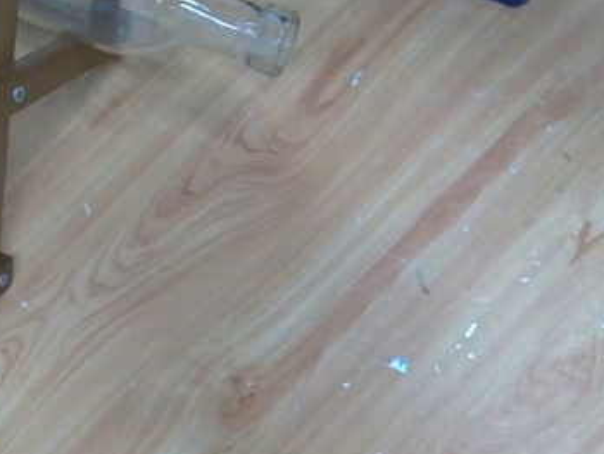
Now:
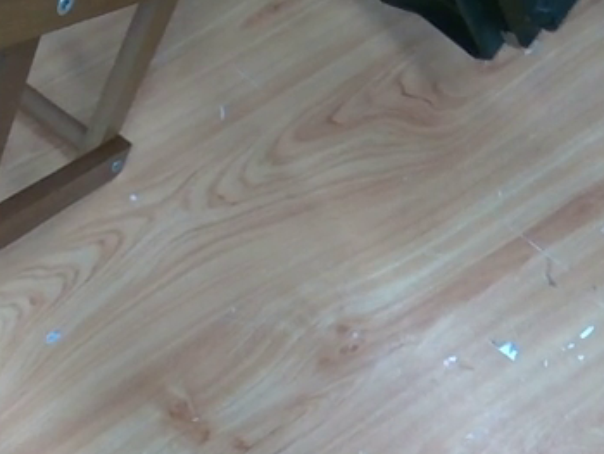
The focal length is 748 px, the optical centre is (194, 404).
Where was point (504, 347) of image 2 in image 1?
[394, 362]
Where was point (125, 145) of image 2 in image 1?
[6, 260]
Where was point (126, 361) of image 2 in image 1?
[47, 453]
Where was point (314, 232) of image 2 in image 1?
[192, 296]
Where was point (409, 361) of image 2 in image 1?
[306, 396]
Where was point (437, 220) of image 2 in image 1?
[303, 258]
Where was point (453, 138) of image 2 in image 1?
[302, 180]
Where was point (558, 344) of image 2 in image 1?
[445, 347]
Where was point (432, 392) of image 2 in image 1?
[334, 420]
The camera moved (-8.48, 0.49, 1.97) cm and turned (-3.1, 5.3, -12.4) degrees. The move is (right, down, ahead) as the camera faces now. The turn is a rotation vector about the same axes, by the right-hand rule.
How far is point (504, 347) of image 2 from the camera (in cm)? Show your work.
In image 1: (394, 362)
Lens distortion: small
With the camera's turn undone = (394, 362) rotated by (3.1, -5.3, 12.4) degrees = (331, 359)
Disparity in x = 331 − 504 = -173 px
Pixels from centre = 331 − 194 = 137 px
Depth = (focal length × move right − pixels from centre × move ahead) ÷ disparity = (748 × (-8.48) − 137 × 1.97) ÷ (-173) = (-6343.04 − 269.89) ÷ (-173) = -6612.93 ÷ (-173) = 38.2 cm
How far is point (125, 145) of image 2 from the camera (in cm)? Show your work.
In image 1: (6, 260)
Lens distortion: small
With the camera's turn undone = (6, 260) rotated by (3.1, -5.3, 12.4) degrees = (-30, 167)
Disparity in x = -30 − 125 = -155 px
Pixels from centre = -30 − 194 = -224 px
Depth = (focal length × move right − pixels from centre × move ahead) ÷ disparity = (748 × (-8.48) − (-224) × 1.97) ÷ (-155) = (-6343.04 − (-441.28)) ÷ (-155) = -5901.76 ÷ (-155) = 38.1 cm
